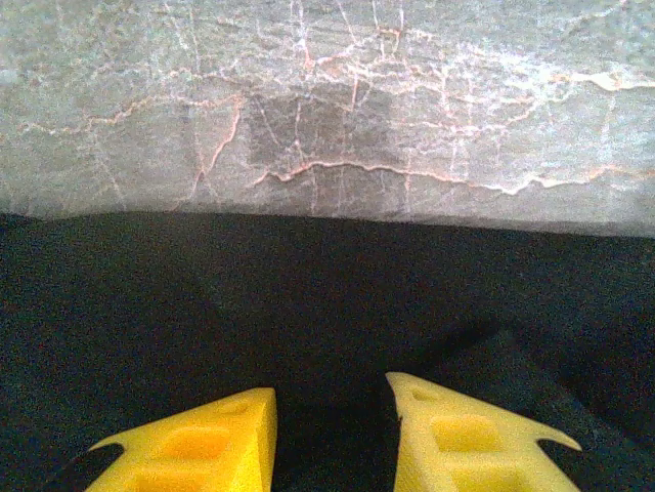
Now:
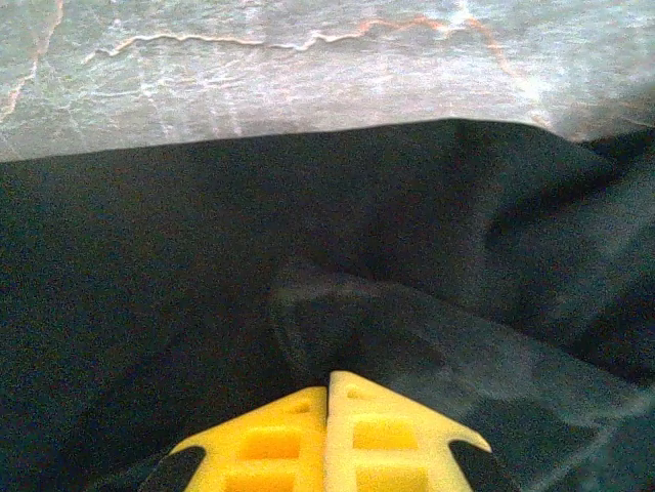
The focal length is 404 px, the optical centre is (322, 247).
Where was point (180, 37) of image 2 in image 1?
[368, 166]
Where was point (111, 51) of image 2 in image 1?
[283, 176]
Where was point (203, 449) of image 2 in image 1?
on the gripper
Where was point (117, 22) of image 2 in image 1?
[296, 143]
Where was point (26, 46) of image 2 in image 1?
[188, 164]
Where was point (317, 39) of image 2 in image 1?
[531, 182]
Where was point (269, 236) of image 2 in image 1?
hidden
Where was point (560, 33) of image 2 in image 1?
out of view
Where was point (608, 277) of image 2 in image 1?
out of view
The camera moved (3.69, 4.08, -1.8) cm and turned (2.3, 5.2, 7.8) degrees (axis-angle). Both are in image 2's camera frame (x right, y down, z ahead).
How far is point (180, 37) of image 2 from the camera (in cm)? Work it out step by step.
Same point in image 1: (368, 166)
Lens distortion: small
With the camera's turn undone = (368, 166) rotated by (-2.3, -5.2, -7.8) degrees = (321, 180)
Shift in y = 180 - 37 = 143 px
Pixels from centre = 180 - 247 = -67 px
Depth = (focal length × move down - pixels from centre × move ahead) / shift = (404 × 4.08 - (-67) × (-1.8)) / 143 = (1648.32 - 120.6) / 143 = 1527.72 / 143 = 10.7 cm
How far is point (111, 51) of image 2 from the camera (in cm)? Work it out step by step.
Same point in image 1: (283, 176)
Lens distortion: small
With the camera's turn undone = (283, 176) rotated by (-2.3, -5.2, -7.8) degrees = (238, 200)
Shift in y = 200 - 51 = 149 px
Pixels from centre = 200 - 247 = -47 px
Depth = (focal length × move down - pixels from centre × move ahead) / shift = (404 × 4.08 - (-47) × (-1.8)) / 149 = (1648.32 - 84.6) / 149 = 1563.72 / 149 = 10.5 cm
